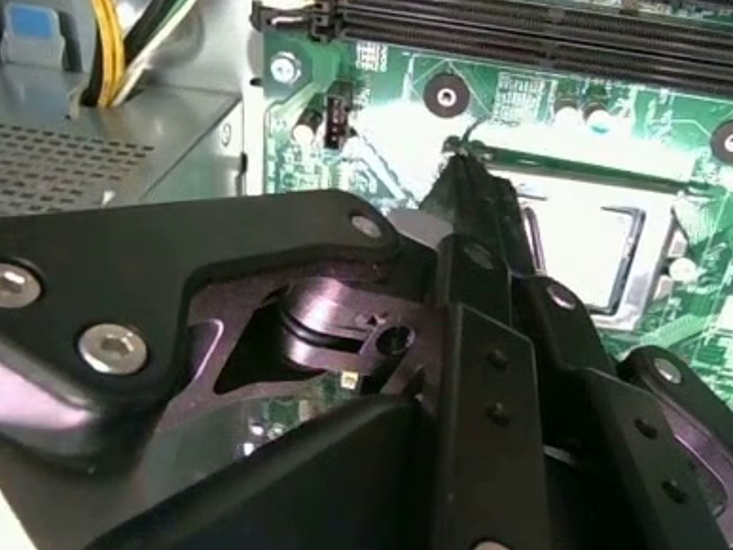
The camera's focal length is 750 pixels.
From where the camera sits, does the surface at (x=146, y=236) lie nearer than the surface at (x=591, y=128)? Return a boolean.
True

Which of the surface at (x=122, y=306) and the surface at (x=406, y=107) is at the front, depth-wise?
The surface at (x=122, y=306).

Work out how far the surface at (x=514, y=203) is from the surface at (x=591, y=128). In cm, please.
Approx. 4.8 centimetres.

